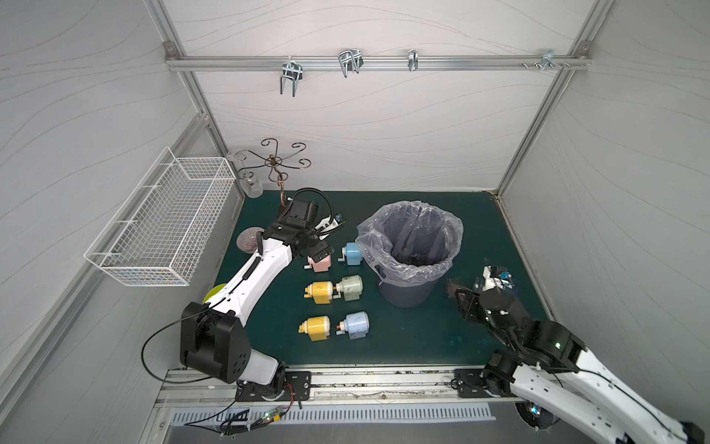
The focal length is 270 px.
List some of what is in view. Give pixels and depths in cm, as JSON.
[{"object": "green pencil sharpener", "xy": [351, 286], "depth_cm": 85.9}, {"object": "bronze mug tree stand", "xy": [277, 164], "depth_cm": 88.9}, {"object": "white wire basket", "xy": [160, 236], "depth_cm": 69.6}, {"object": "clear glass cup", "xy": [249, 184], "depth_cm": 99.2}, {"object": "grey trash bin", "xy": [413, 296], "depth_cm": 90.0}, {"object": "yellow pencil sharpener front", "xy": [318, 328], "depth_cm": 77.4}]
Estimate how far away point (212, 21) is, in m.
0.768
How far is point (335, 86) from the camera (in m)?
0.900
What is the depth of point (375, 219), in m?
0.753
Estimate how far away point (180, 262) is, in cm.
58.1
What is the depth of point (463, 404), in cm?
72.9
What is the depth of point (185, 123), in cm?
87.5
